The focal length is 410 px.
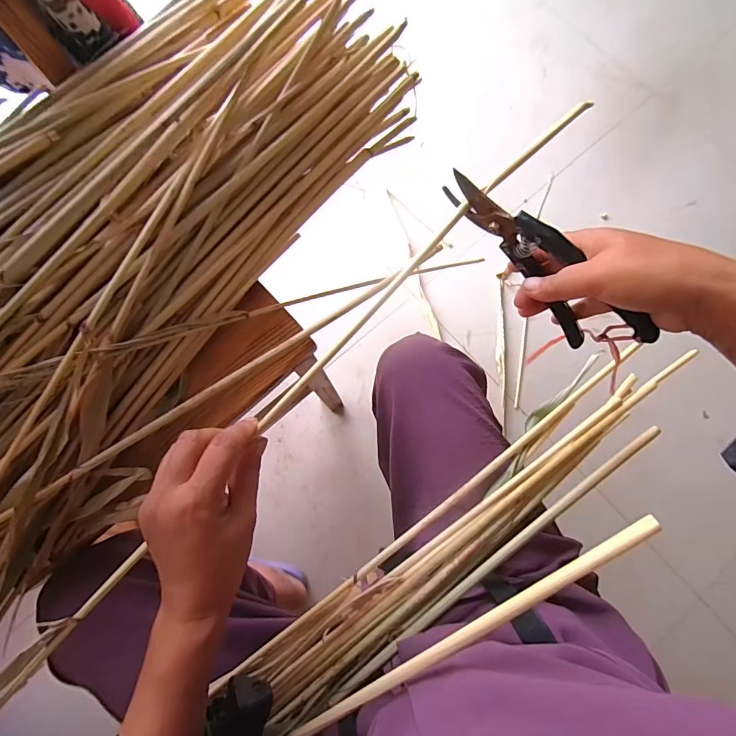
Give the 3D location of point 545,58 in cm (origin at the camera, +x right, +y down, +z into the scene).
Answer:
(46.2, -80.6, 105.8)

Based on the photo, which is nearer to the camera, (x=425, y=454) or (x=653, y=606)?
(x=425, y=454)

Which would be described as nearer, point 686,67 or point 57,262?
point 57,262

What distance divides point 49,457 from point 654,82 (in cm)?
152.4

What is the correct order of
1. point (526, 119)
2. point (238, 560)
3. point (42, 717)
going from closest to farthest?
point (238, 560) → point (42, 717) → point (526, 119)

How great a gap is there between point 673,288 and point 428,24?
116.7 centimetres

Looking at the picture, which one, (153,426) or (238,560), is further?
(153,426)

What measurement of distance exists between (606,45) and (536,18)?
20.7cm

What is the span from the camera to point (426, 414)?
17.17 inches

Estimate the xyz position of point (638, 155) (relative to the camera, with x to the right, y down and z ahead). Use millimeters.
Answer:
(665, -524, 1001)

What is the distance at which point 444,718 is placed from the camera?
0.804ft

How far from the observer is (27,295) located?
1.133ft

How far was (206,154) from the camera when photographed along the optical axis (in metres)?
0.366

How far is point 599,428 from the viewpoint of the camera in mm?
410

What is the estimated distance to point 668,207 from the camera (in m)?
0.971

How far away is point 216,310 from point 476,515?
1.071 feet

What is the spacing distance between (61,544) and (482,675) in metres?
0.379

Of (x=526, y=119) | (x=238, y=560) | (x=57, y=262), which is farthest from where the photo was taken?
(x=526, y=119)

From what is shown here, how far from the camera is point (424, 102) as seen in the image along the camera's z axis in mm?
1007

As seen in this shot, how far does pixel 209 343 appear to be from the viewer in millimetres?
437

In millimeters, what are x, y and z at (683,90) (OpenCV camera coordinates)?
(832, -732, 1074)

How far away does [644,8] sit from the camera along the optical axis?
1111mm

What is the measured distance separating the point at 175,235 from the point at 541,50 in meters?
1.175
